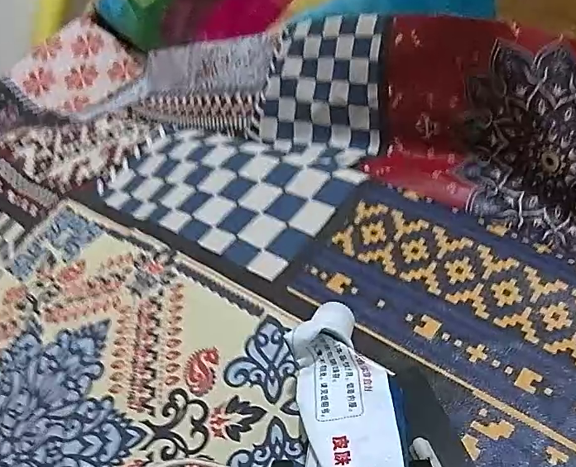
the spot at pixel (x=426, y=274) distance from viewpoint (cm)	17
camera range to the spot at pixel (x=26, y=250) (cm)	26
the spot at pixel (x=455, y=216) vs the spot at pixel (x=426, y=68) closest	spot at pixel (x=455, y=216)
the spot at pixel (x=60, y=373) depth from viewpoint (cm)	19
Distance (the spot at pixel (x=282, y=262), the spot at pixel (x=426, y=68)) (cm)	15
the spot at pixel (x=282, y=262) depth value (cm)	19
